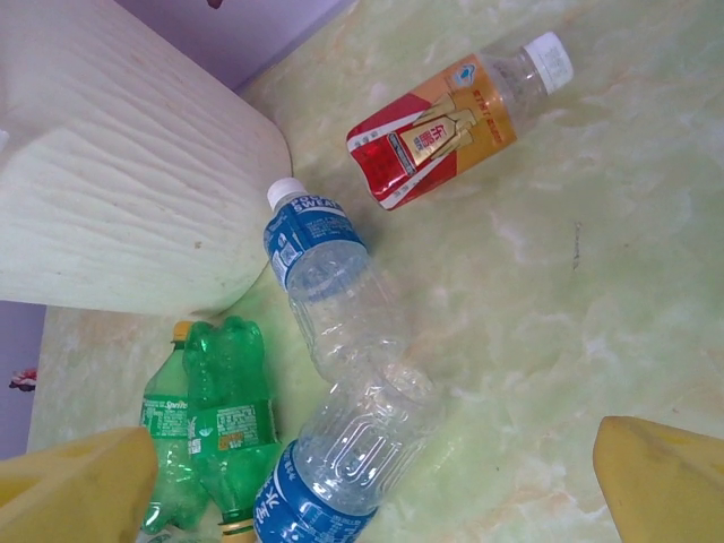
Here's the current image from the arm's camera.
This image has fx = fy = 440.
Quick one: the surface at x=375, y=204 or the orange-red bottle located at x=441, y=129, which is farther out from the camera?
The surface at x=375, y=204 is further away.
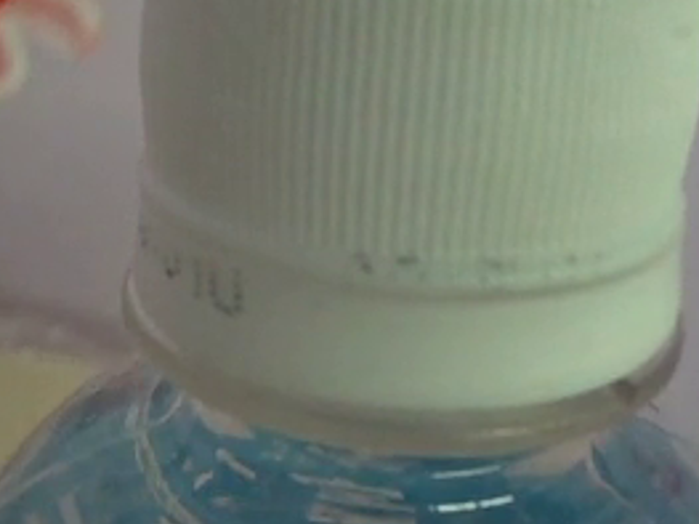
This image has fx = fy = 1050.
Quick one: the surface at x=73, y=22 or the white cap located at x=421, y=139, which is farther out from the camera?
The surface at x=73, y=22 is further away.
